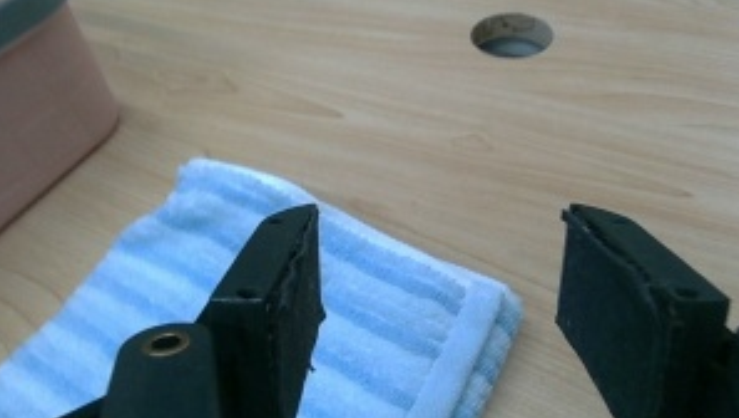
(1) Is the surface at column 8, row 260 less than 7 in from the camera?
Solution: no
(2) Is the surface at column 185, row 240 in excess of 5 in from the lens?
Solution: yes
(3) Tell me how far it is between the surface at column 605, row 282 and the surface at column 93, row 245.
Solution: 9.5 in
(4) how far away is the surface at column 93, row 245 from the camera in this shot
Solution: 10.1 in
